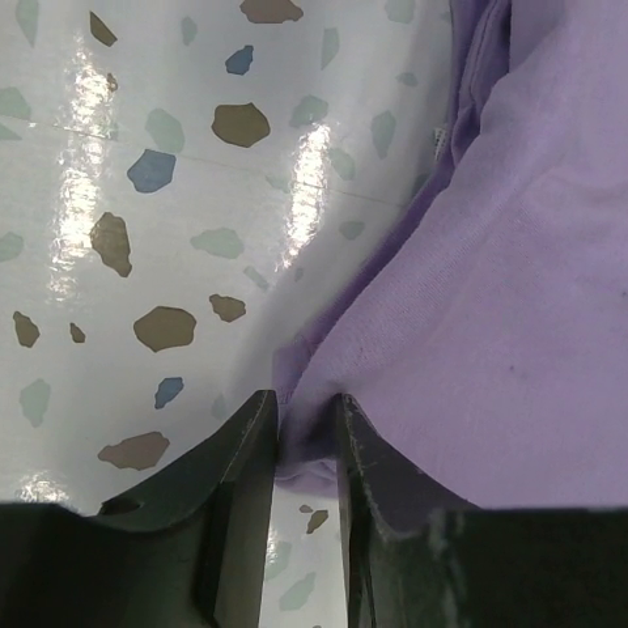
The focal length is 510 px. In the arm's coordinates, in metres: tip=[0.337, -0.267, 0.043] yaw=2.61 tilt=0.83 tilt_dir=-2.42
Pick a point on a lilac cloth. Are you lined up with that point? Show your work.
Lilac cloth: at (538, 339)
Spot straight below the gripper: (301, 399)
Gap right in the picture ≈ 0.098 m
Gap up in the picture ≈ 0.013 m
Picture right, in the arm's axes = (cos(yaw), sin(yaw)) = (cos(2.61), sin(2.61)) = (-0.862, 0.507)
Picture up, in the arm's axes = (-sin(yaw), cos(yaw)) = (-0.507, -0.862)
Move = gap right · picture right + gap up · picture up = 0.098 · (-0.862, 0.507) + 0.013 · (-0.507, -0.862) = (-0.091, 0.038) m
Goal = tip + move = (0.337, -0.267) + (-0.091, 0.038) = (0.246, -0.229) m
Length of the move = √((-0.091)² + 0.038²) = 0.099 m
Lined up (within 0.02 m)? 0.099 ≥ 0.02, so no
